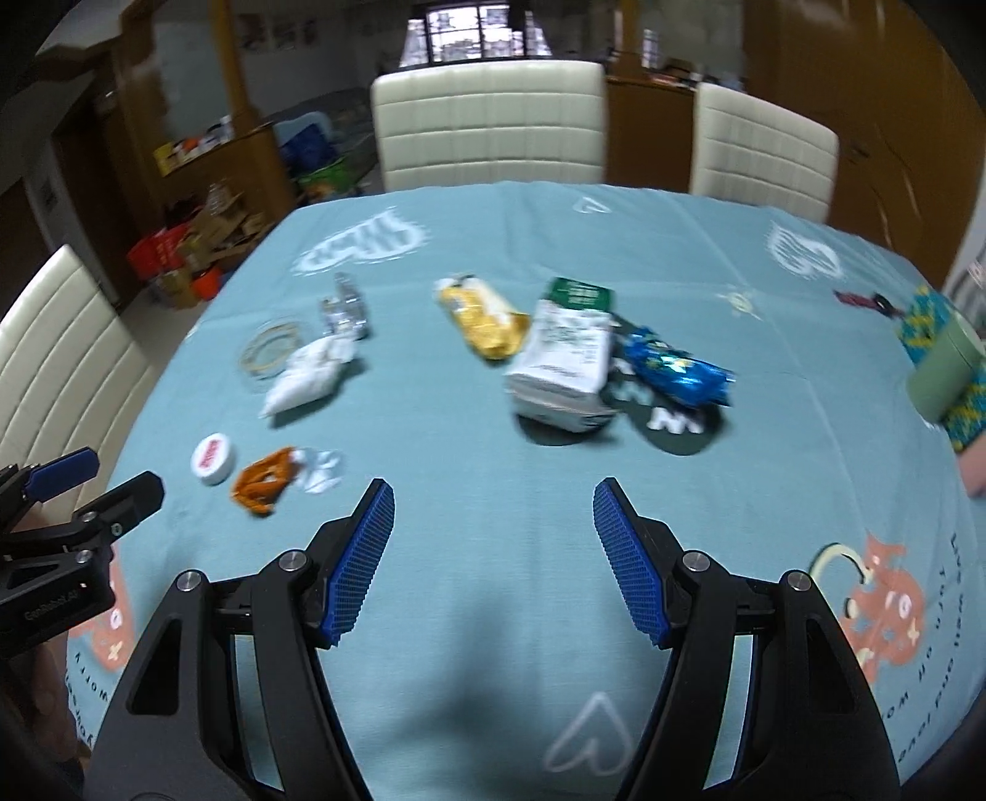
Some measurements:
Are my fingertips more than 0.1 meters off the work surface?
No

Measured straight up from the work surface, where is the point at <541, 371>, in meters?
0.04

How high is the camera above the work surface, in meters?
0.20

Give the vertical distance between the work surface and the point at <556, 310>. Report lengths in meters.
0.04

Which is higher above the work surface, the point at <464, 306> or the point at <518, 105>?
point at <518, 105>

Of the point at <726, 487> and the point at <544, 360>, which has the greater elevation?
point at <544, 360>

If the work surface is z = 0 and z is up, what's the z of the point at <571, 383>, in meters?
0.04

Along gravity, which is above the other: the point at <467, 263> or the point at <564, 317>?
point at <564, 317>

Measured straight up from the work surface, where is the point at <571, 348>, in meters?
0.03

